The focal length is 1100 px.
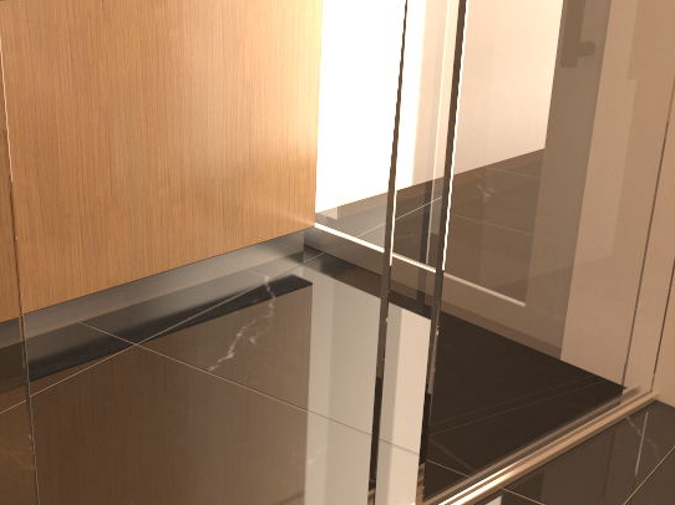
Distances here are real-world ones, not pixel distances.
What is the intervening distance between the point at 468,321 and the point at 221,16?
136 centimetres

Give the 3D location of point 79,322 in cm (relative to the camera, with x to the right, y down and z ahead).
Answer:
(-74, 20, 311)

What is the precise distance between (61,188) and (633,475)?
158cm

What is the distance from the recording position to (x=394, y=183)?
1942mm

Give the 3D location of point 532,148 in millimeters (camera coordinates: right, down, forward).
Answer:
(365, -195, 2149)

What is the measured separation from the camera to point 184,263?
3.27m

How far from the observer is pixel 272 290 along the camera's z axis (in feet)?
11.1

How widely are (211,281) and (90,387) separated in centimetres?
75

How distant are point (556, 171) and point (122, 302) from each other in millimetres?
1478

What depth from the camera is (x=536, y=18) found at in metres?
2.03

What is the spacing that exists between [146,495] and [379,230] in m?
1.43

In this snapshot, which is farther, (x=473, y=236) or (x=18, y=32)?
(x=18, y=32)

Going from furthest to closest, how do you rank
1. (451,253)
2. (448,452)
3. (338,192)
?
(338,192), (448,452), (451,253)

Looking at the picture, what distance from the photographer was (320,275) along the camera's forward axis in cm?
351

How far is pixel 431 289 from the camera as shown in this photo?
210cm

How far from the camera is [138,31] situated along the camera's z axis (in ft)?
9.59

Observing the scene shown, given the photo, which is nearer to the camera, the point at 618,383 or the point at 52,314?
the point at 618,383

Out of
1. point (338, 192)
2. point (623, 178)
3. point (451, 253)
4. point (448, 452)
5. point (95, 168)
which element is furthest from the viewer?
point (338, 192)

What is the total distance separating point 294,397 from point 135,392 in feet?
1.32

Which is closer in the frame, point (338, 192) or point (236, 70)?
point (236, 70)

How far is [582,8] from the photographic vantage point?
213 centimetres

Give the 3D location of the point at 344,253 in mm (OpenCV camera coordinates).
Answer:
(20, 3, 3629)

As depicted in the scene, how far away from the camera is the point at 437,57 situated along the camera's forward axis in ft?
6.30
